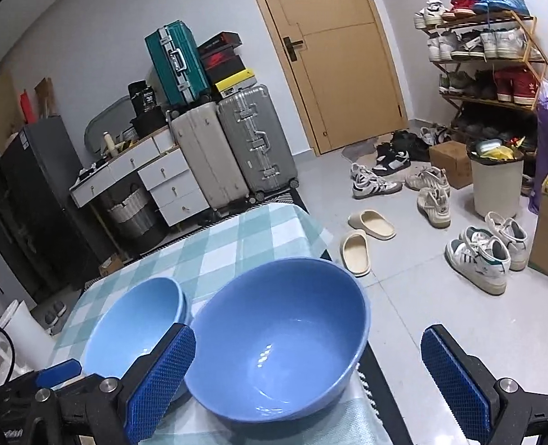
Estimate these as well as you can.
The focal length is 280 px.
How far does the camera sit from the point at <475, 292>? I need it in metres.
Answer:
Approximately 0.8 metres.
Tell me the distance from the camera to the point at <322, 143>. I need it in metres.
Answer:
It's about 2.6 metres away.
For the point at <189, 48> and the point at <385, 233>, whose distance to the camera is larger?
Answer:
The point at <189, 48> is further away.
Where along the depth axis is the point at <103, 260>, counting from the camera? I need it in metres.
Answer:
That's 2.2 metres.
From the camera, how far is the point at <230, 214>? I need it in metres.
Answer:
It's roughly 2.2 metres from the lens.
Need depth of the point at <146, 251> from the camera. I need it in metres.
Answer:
Roughly 2.3 metres.
